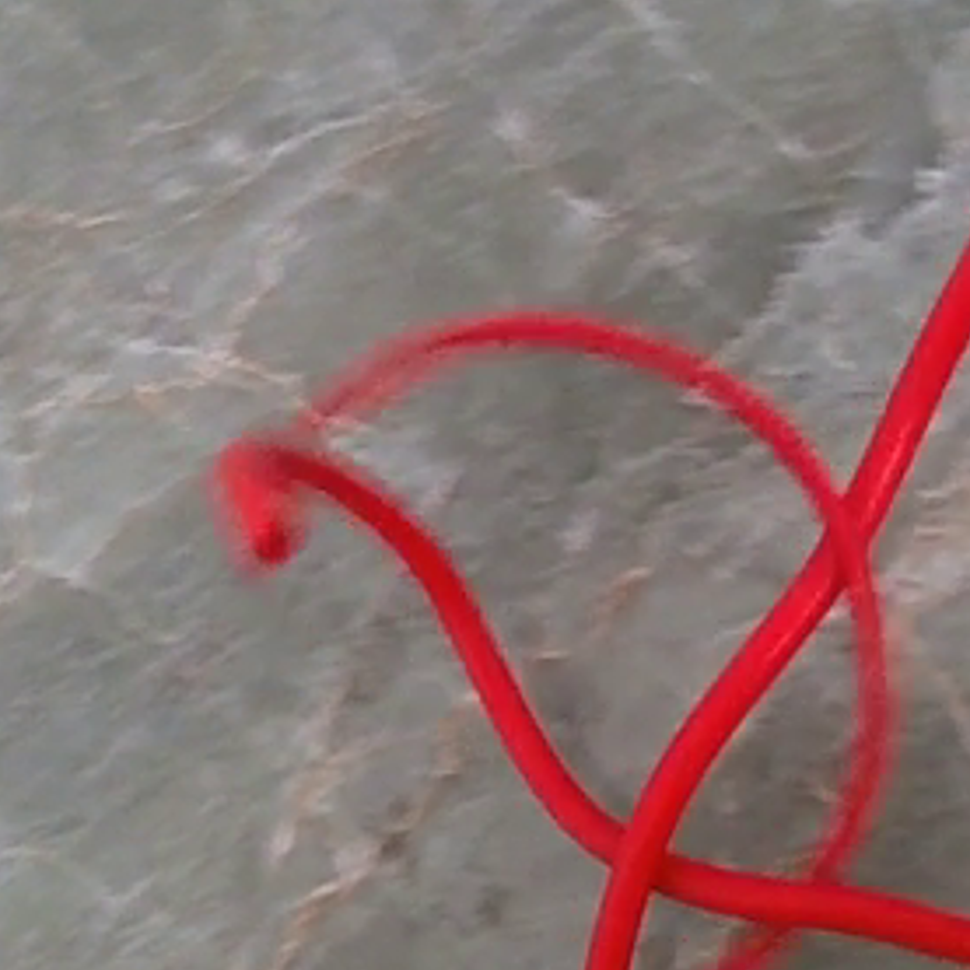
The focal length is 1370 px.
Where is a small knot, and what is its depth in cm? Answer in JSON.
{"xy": [264, 513], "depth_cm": 11.8}
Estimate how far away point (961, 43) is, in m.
0.113
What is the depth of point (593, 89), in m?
0.118
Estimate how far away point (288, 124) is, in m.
0.122
